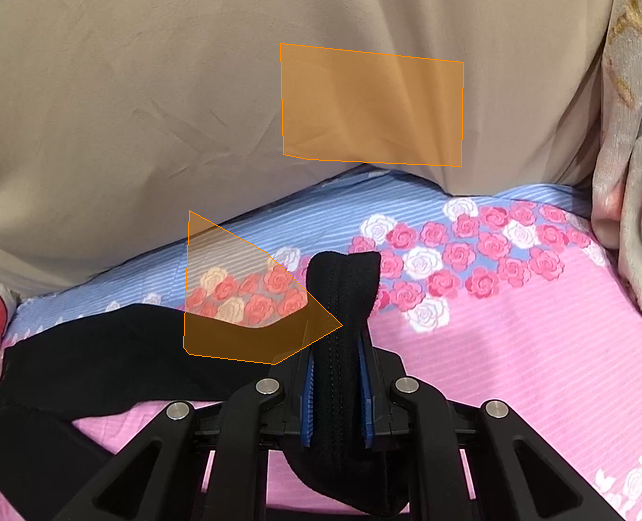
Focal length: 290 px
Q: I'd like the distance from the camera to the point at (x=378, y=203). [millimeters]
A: 284 millimeters.
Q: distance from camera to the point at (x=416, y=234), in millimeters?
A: 248 millimeters.
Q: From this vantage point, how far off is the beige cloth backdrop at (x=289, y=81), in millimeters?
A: 173 millimeters.
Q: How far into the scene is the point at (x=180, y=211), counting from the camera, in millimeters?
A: 249 millimeters.
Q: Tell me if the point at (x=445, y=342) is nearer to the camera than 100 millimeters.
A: No.
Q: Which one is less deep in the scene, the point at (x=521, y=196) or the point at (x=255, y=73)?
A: The point at (x=255, y=73).
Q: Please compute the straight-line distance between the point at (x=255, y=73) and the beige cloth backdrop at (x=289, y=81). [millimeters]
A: 24 millimeters.
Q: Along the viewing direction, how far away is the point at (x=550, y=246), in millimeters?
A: 195 millimeters.
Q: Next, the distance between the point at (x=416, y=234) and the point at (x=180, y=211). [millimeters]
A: 215 millimeters.
